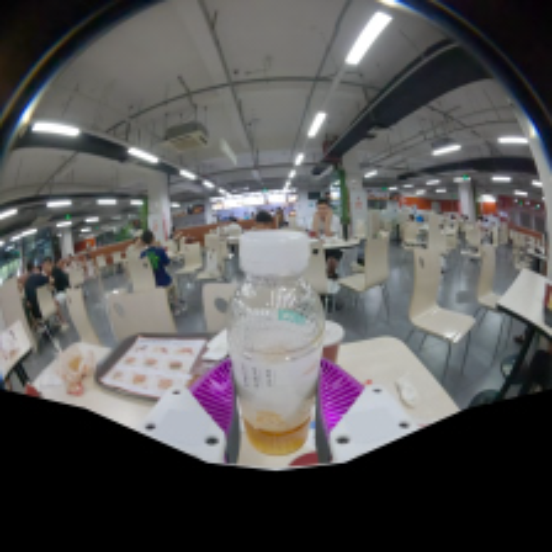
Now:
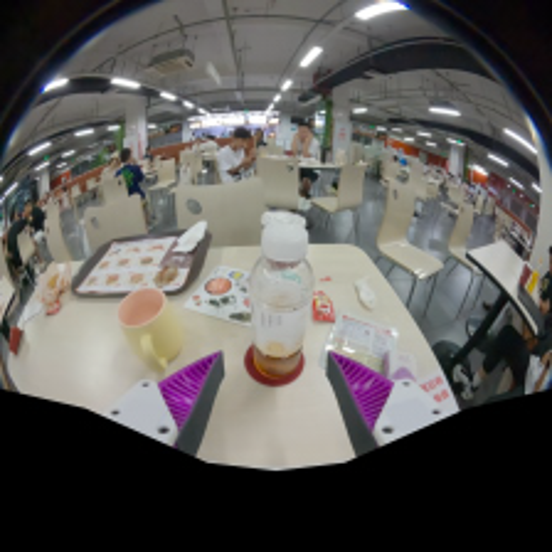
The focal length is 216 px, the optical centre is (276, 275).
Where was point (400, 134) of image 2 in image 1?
[411, 189]
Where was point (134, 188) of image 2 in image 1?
[160, 272]
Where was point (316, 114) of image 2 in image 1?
[331, 186]
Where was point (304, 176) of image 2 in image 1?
[329, 255]
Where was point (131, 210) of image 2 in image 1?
[157, 303]
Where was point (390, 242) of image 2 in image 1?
[422, 313]
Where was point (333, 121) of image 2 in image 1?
[348, 192]
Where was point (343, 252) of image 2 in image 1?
[382, 347]
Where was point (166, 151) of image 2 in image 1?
[191, 233]
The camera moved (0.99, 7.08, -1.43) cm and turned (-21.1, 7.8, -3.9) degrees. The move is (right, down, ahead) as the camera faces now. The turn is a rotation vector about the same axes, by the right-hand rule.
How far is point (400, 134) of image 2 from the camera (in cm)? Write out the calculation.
In image 1: (411, 189)
Lens distortion: too large to triangulate
Depth by eye ≈ 567.8 cm
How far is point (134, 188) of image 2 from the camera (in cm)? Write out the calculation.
In image 1: (160, 272)
Lens distortion: too large to triangulate
Depth by eye ≈ 187.6 cm
